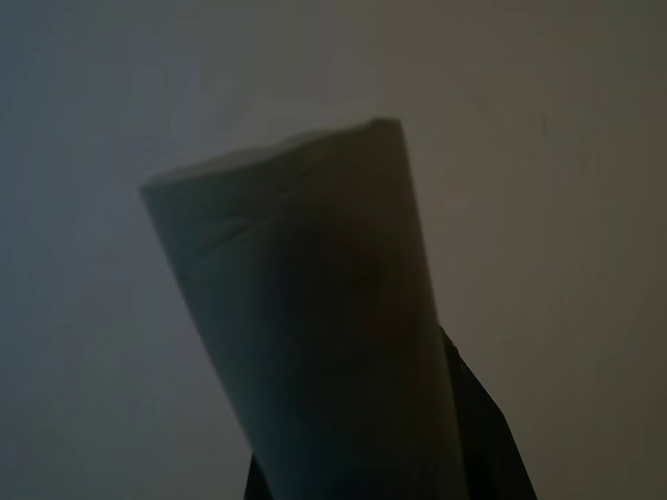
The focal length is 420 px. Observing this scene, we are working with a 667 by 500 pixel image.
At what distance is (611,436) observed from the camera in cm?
26.8

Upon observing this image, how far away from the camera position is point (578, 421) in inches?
10.20

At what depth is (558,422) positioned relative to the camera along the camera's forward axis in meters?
0.257
